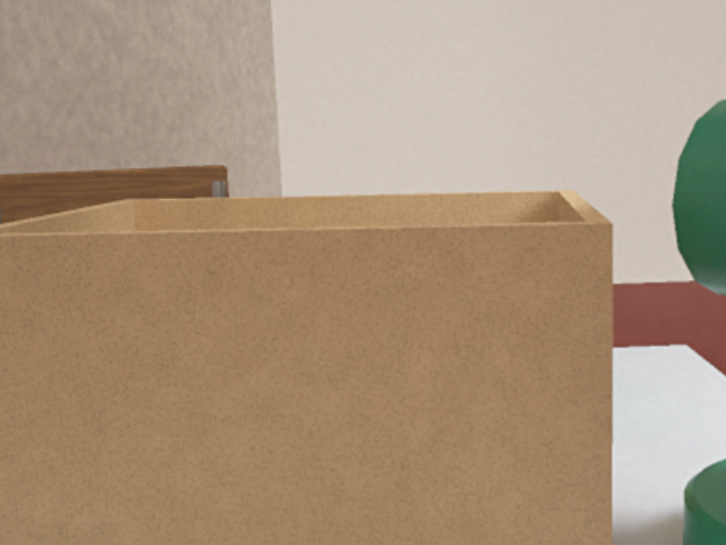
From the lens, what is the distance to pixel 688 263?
0.392m

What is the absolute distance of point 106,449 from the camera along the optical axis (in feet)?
1.362

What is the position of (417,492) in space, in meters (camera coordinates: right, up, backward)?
(0.025, -0.101, -0.396)

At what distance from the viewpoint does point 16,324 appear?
16.19 inches

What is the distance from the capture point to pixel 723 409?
2.034ft

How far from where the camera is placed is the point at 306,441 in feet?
1.312

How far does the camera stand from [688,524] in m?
0.397

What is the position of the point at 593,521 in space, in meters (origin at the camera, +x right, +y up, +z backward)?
(0.105, -0.113, -0.386)

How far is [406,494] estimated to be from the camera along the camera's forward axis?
1.302ft

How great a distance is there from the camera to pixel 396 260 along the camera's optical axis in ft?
1.245

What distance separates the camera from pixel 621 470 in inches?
20.61
